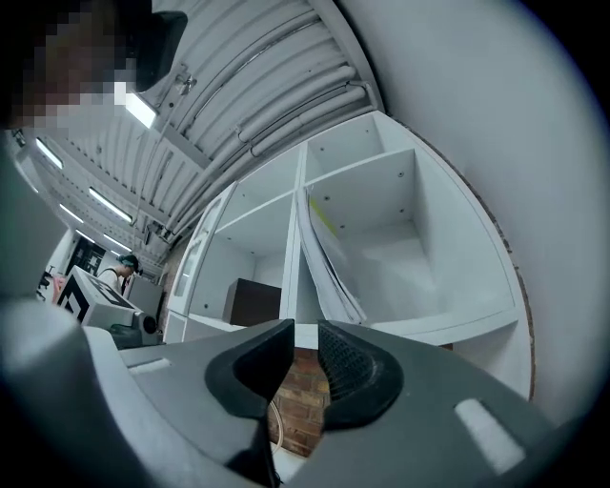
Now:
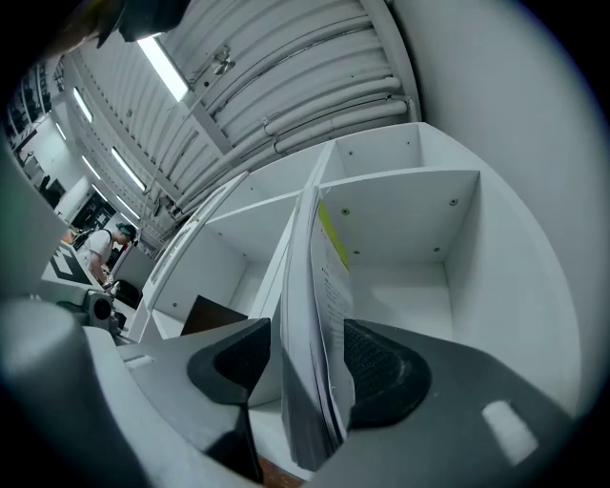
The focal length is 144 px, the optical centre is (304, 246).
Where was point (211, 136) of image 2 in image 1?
[186, 154]
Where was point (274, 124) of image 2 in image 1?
[246, 131]
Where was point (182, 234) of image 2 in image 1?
[194, 247]
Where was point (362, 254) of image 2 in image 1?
[347, 227]
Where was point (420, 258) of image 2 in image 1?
[392, 220]
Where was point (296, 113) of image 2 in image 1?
[266, 117]
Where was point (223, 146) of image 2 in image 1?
[200, 160]
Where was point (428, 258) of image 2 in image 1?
[398, 219]
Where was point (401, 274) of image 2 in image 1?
[381, 235]
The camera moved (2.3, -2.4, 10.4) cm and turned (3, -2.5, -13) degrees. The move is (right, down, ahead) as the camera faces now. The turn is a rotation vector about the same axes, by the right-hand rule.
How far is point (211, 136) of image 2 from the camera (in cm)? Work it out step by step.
Same point in image 1: (186, 154)
Lens distortion: too large to triangulate
Depth ≈ 120.6 cm
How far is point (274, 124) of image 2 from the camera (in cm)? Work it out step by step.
Same point in image 1: (246, 131)
Lens distortion: too large to triangulate
Depth ≈ 87.7 cm
